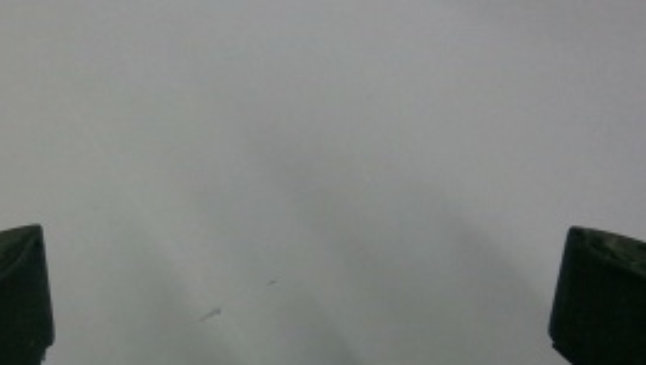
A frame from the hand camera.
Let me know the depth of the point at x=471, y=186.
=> 6.7 inches
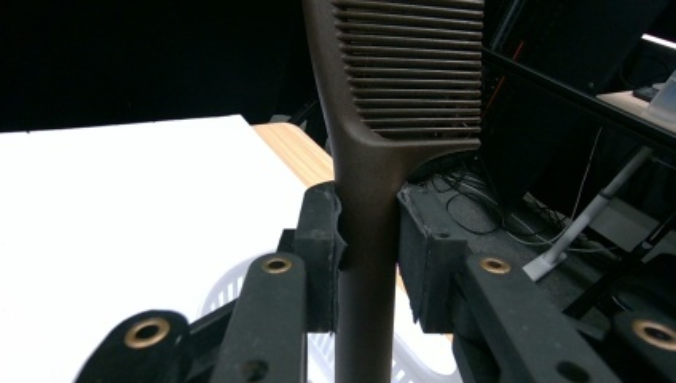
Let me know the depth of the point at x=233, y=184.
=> 15.4 inches
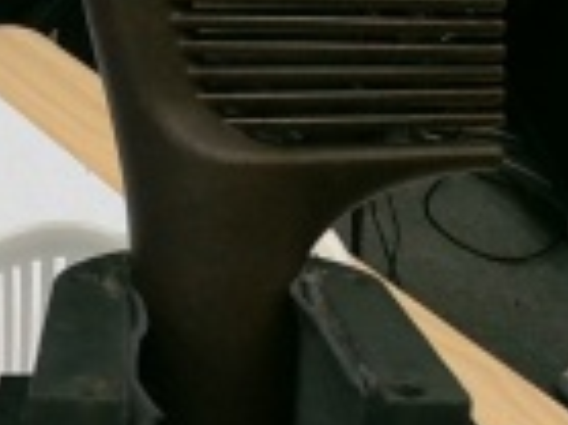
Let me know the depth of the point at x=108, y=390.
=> 2.8 inches
